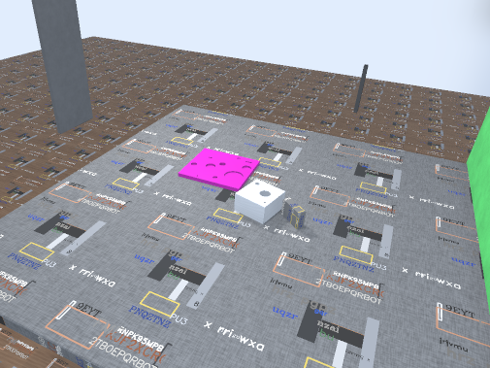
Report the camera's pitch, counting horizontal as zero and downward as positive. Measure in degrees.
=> Approx. 32 deg
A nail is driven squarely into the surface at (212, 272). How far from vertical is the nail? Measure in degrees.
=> Approx. 0 deg
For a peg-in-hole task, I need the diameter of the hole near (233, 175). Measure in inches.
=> Approx. 2 inches
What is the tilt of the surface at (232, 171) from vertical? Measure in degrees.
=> Approx. 84 deg
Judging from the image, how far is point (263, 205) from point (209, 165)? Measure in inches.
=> Approx. 12 inches
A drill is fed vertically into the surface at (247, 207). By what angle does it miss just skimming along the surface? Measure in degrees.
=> Approx. 0 deg
